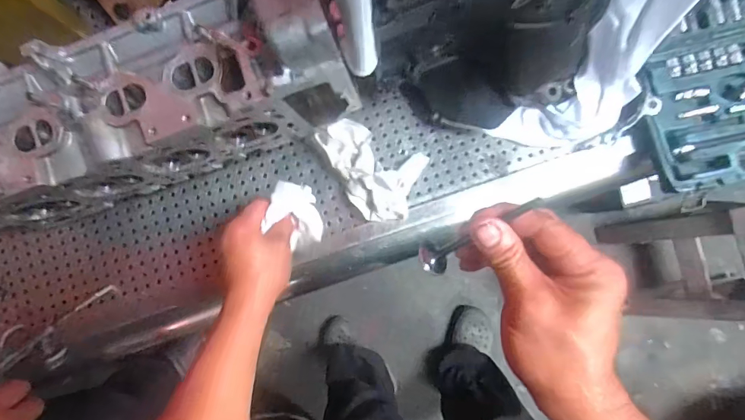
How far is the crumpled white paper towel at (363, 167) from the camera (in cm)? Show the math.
Edge pixels: (313, 135), (414, 184)
Physical size ~ 15.1 cm
Size in pixels = sqrt((414 - 313)**2 + (184 - 135)**2) = 112 px
Focal length ~ 430 px
Depth = focal length * physical size / size in pixels = 430 * 15.1 / 112 = 58.0 cm
